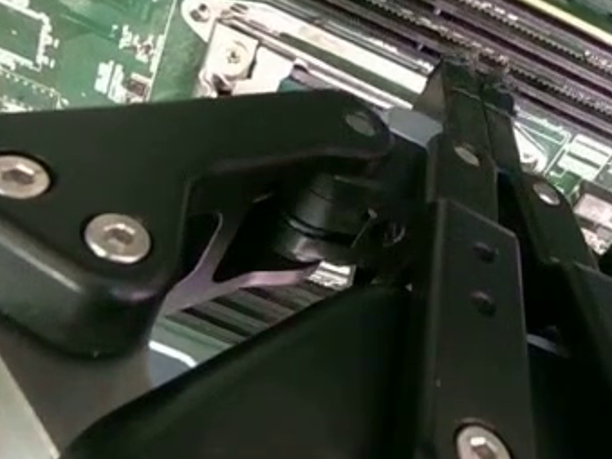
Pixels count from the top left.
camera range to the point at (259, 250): 4 in
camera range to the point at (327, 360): 3 in
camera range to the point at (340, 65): 7 in
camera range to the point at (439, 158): 4 in
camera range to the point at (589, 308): 3 in
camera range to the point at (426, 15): 6 in
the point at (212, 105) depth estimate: 4 in
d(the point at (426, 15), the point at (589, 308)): 4 in
